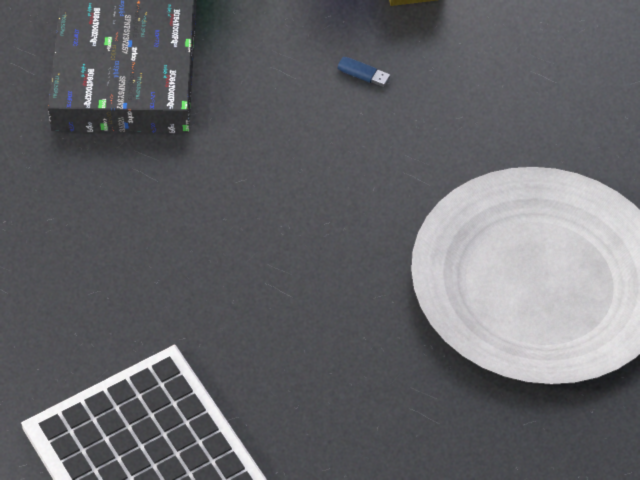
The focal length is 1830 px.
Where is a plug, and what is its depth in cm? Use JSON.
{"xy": [363, 71], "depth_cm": 155.6}
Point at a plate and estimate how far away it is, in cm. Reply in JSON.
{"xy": [533, 274], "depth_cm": 144.5}
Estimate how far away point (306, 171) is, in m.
1.505
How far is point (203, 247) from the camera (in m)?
1.459
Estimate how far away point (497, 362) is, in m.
1.383
